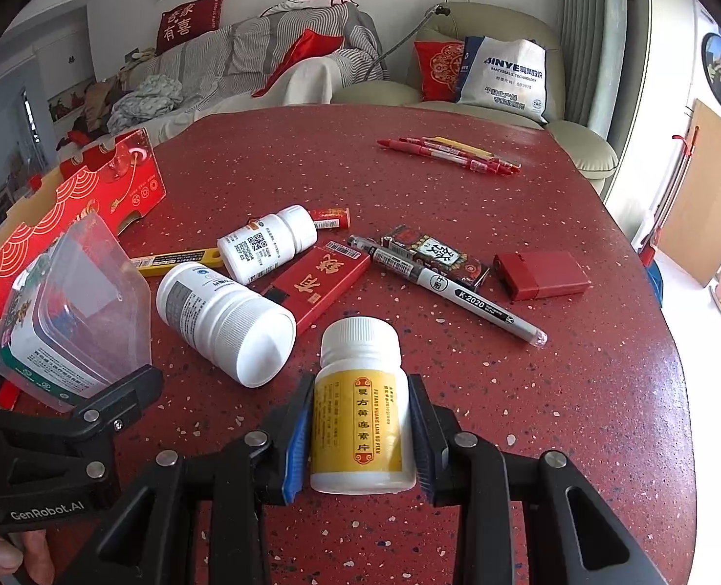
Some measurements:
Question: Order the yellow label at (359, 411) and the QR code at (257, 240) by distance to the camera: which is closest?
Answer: It's the yellow label.

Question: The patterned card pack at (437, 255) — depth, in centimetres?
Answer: About 17.8 cm from the camera.

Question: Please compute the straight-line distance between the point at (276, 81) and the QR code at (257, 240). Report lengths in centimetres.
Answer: My estimate is 111.2 cm.

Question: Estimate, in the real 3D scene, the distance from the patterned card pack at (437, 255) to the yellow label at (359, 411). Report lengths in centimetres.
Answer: I get 11.8 cm.

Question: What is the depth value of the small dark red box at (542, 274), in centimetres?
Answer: About 16.6 cm.

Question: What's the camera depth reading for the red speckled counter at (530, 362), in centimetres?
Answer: It's about 13.7 cm away.

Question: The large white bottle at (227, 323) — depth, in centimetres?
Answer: Roughly 11.3 cm.

